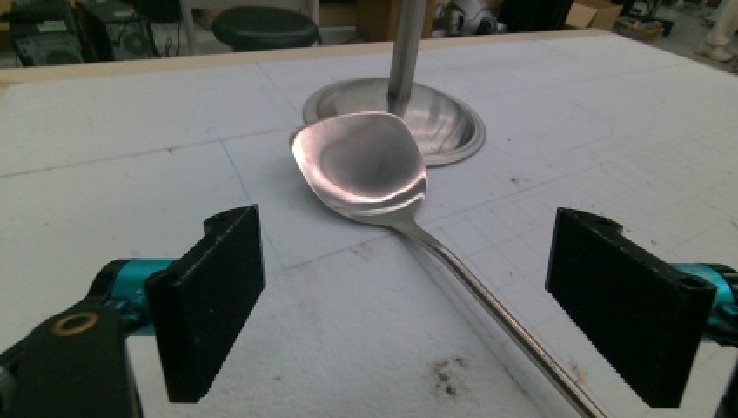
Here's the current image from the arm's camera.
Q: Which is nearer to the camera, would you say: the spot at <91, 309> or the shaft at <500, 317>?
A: spot at <91, 309>
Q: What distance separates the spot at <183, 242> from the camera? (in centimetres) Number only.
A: 19.2
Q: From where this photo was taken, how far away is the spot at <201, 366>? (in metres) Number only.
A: 0.070
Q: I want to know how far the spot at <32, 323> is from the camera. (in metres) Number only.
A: 0.152
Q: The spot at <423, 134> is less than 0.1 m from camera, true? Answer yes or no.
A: No
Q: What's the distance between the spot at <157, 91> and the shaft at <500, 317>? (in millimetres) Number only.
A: 311
